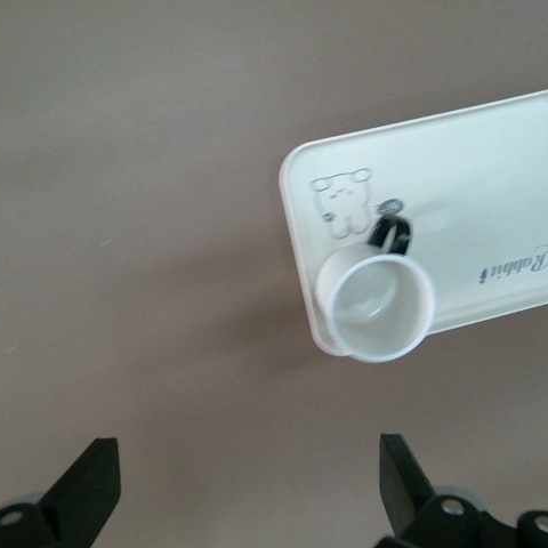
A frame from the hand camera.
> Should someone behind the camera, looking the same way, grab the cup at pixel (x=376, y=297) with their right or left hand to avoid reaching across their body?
Right.
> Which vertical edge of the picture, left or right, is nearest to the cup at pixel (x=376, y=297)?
Right.
